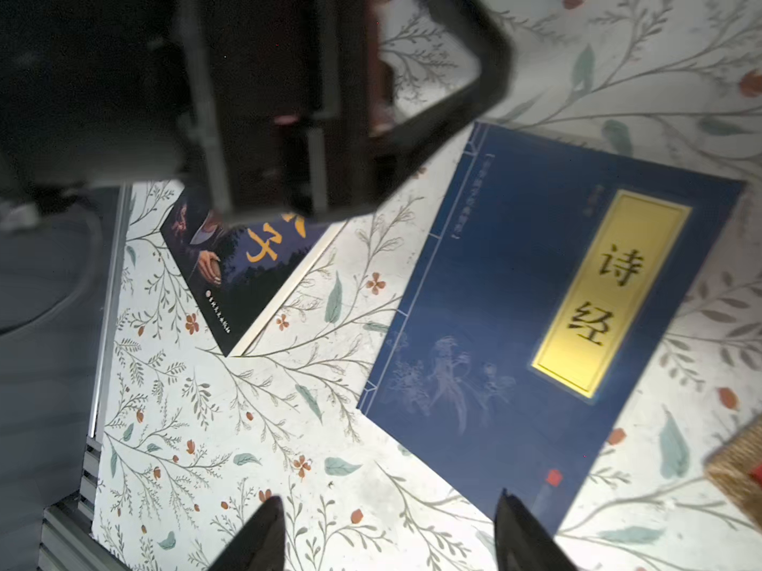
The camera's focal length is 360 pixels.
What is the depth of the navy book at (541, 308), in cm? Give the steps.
Physical size ≈ 13.5 cm
Edge pixels: (424, 246), (646, 365)
Apparent size = √((646 - 424)² + (365 - 246)²) = 252 px
Distance = focal length × physical size / apparent size = 360 × 13.5 / 252 = 19.3 cm
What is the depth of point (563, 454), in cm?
19.3
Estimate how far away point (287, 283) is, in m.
0.28
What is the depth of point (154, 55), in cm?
7.0
